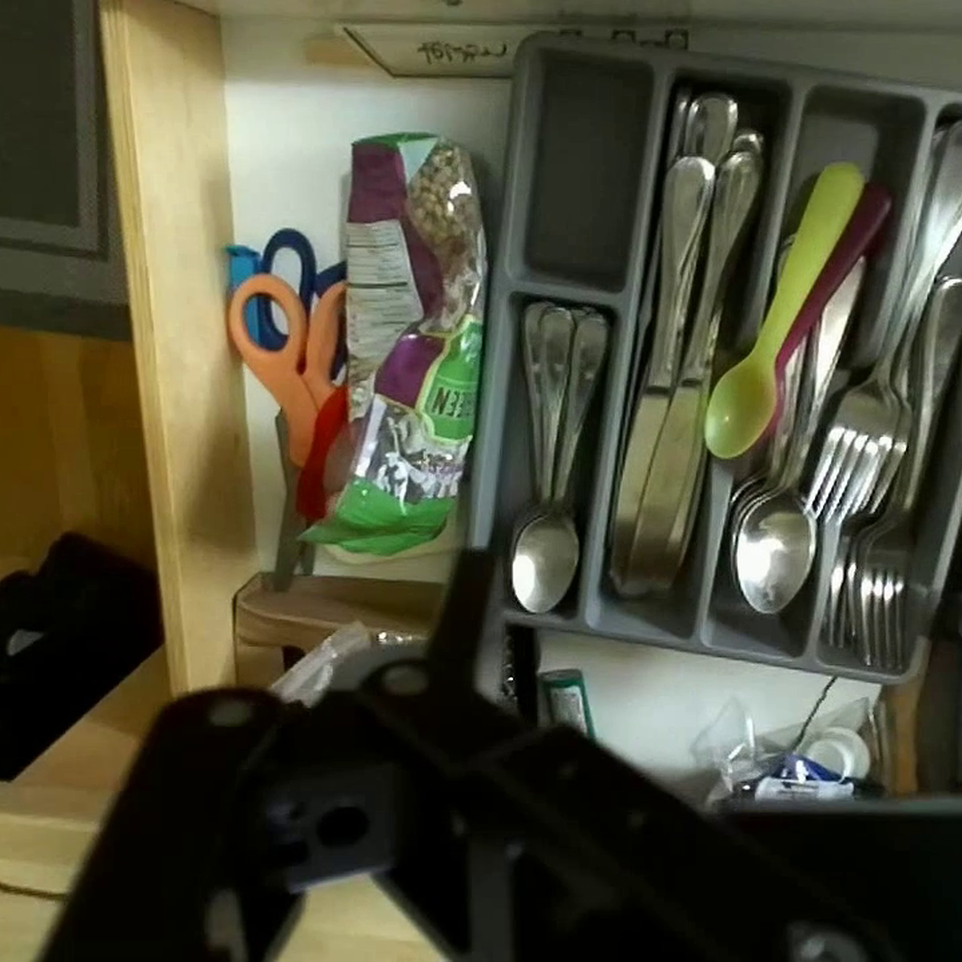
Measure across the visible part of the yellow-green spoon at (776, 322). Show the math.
Actual size ~ 15.9 cm
Opposite edges: (719, 458), (845, 163)
Apparent size = sqrt((845 - 719)**2 + (458 - 163)**2) = 321 px
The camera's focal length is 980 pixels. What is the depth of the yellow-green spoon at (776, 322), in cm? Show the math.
Distance from the camera = focal length * actual size / apparent size = 980 * 15.9 / 321 = 48.5 cm
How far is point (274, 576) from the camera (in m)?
0.597
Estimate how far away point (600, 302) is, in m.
0.497
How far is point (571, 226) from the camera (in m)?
0.508
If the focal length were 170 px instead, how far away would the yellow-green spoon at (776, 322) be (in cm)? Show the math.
Distance from the camera = focal length * actual size / apparent size = 170 * 15.9 / 321 = 8.4 cm
